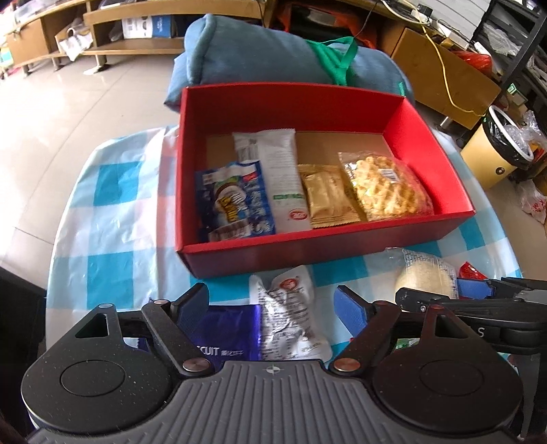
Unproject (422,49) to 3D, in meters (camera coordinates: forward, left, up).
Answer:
(0.535, -0.459, 0.557)

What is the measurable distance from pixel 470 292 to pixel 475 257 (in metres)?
0.129

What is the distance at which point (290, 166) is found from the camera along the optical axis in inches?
10.01

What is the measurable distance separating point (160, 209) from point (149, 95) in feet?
2.311

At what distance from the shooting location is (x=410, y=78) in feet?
2.112

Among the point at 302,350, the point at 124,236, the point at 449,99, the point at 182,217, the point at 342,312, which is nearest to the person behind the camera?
the point at 342,312

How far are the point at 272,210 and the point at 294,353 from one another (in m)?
0.129

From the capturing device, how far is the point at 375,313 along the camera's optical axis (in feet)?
0.309

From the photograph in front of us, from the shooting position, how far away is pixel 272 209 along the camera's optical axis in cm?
23.7

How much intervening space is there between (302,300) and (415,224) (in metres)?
0.117

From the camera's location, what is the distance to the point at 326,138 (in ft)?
1.022

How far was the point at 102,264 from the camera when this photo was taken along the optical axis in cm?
21.0

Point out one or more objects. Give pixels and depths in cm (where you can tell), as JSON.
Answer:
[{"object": "red cardboard box", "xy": [308, 249], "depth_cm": 19.4}, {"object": "red seal", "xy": [289, 283], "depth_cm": 21.6}, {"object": "green band", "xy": [328, 59]}]

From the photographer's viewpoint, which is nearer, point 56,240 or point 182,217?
point 182,217

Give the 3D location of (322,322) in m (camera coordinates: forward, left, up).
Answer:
(0.216, -0.044, -0.082)

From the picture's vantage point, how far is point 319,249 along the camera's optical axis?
199 mm

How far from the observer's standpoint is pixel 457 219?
20.9cm

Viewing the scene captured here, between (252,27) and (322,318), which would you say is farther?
(252,27)
